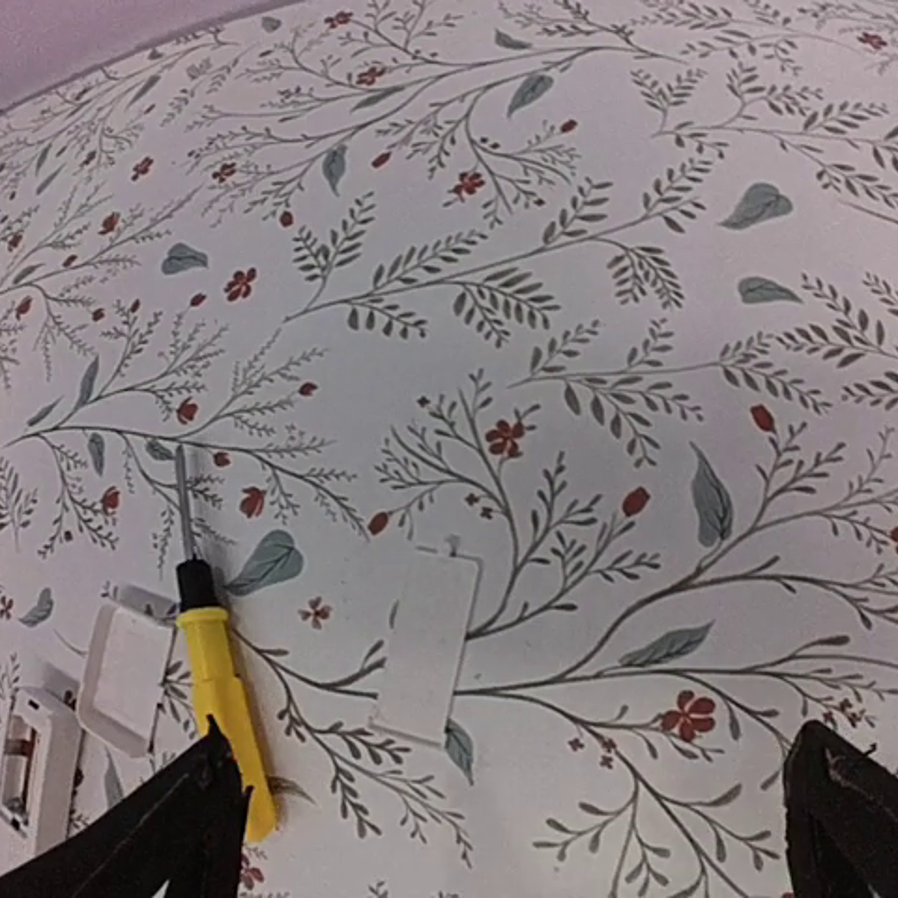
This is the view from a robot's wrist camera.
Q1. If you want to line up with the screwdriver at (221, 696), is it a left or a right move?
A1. Left

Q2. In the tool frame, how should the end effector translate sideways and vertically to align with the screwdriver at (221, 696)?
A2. 0.096 m to the left and 0.070 m down

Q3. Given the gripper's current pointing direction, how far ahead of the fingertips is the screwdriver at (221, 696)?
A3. 0.074 m

